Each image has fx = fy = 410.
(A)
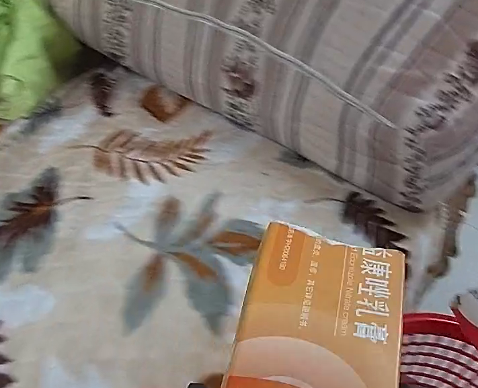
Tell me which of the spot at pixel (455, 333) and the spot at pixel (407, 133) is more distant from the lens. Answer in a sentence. The spot at pixel (407, 133) is the more distant one.
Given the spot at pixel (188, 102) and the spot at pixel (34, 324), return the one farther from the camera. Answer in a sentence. The spot at pixel (188, 102) is more distant.
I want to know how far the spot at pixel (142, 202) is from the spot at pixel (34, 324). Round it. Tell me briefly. Around 17 cm, point to point.
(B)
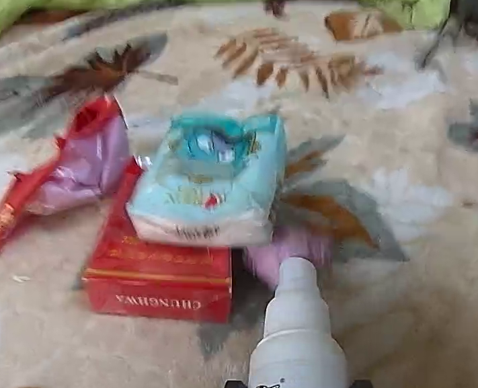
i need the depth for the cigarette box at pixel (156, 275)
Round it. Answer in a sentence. The cigarette box at pixel (156, 275) sits about 15 cm away.
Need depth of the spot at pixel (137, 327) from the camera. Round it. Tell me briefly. Looks like 15 cm.
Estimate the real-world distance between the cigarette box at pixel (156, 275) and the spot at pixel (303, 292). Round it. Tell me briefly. Somewhere around 5 cm.
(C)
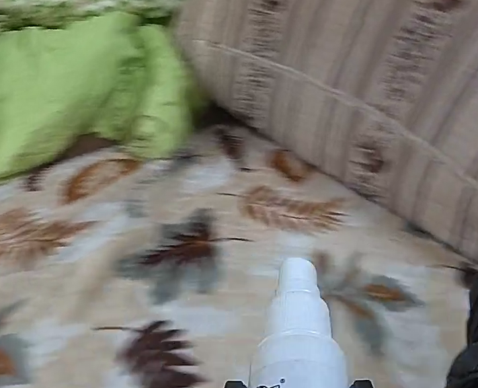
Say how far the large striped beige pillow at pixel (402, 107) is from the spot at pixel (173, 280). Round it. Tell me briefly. About 37 cm.
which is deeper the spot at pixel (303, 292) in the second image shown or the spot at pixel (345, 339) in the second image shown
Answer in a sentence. The more distant is the spot at pixel (345, 339) in the second image shown.
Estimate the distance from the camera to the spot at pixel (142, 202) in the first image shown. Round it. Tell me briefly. Estimated at 41 cm.
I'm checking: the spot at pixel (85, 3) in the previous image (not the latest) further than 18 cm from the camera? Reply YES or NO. YES
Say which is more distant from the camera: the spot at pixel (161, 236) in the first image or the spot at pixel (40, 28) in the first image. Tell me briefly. Probably the spot at pixel (40, 28) in the first image.
